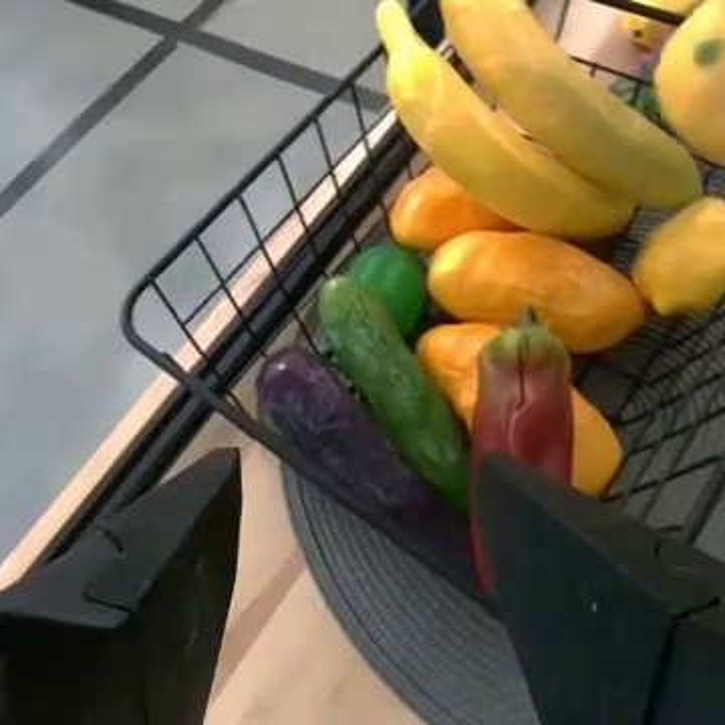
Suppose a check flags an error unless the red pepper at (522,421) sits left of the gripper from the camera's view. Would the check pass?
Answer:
no
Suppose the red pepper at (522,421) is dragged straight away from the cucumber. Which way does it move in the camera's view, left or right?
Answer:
right
